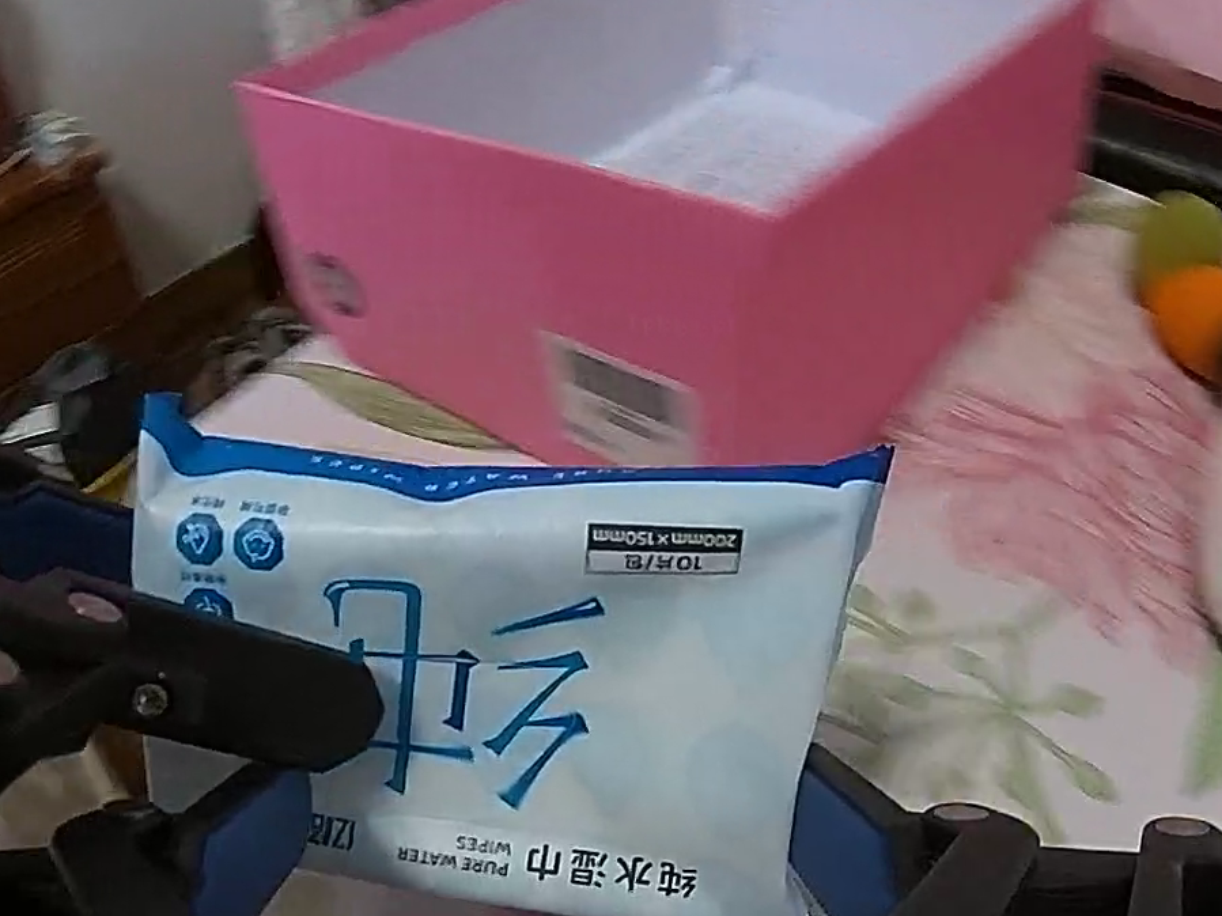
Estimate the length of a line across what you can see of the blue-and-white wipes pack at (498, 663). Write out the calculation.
Actual size ≈ 6.3 cm
Edge pixels: (481, 899), (513, 468)
Size in pixels = √((513 − 481)² + (899 − 468)²) = 432 px
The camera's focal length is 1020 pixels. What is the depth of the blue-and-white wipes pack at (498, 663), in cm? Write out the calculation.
Depth = focal length × actual size ÷ size in pixels = 1020 × 6.3 ÷ 432 = 14.9 cm
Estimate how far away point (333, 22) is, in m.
0.99
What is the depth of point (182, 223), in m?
1.58
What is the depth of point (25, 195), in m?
1.03
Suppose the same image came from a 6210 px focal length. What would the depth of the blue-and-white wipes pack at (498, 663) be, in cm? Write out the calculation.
Depth = focal length × actual size ÷ size in pixels = 6210 × 6.3 ÷ 432 = 90.6 cm
